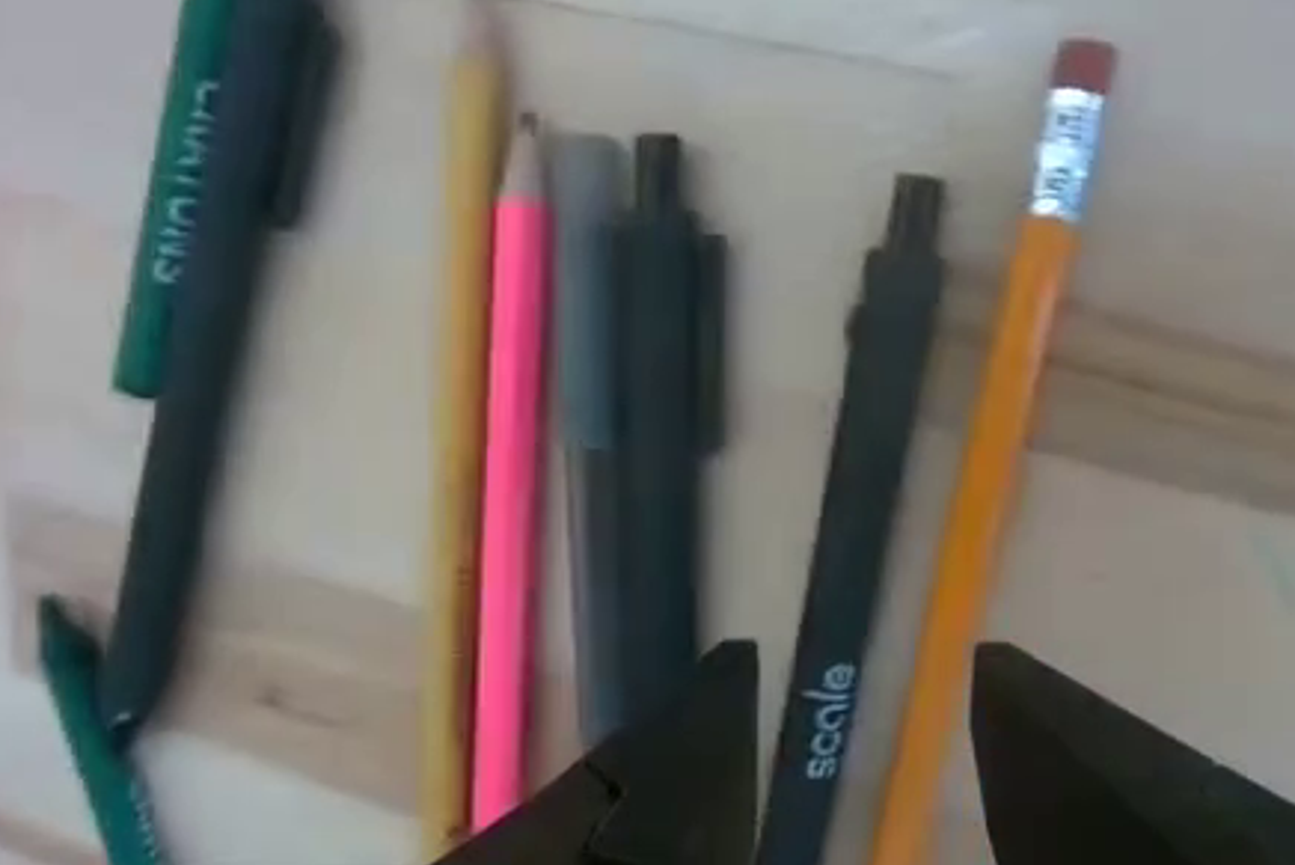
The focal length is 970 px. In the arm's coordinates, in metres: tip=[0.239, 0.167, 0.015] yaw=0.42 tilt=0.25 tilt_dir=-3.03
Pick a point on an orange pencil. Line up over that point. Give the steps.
Orange pencil: at (966, 536)
Going straight down, the gripper lands at: (903, 586)
Offset right in the image ≈ 0.009 m
Offset up in the image ≈ 0.009 m
Image right, in the arm's axes = (cos(yaw), sin(yaw)) = (cos(0.42), sin(0.42)) = (0.913, 0.408)
Image up, in the arm's axes = (-sin(yaw), cos(yaw)) = (-0.408, 0.913)
Move = offset right × image right + offset up × image up = 0.009 × (0.913, 0.408) + 0.009 × (-0.408, 0.913) = (0.005, 0.012) m
Target = tip + move = (0.239, 0.167) + (0.005, 0.012) = (0.244, 0.179) m
Distance to move = √(0.005² + 0.012²) = 0.013 m
Lined up already (within 0.02 m)? 0.013 < 0.02, so yes
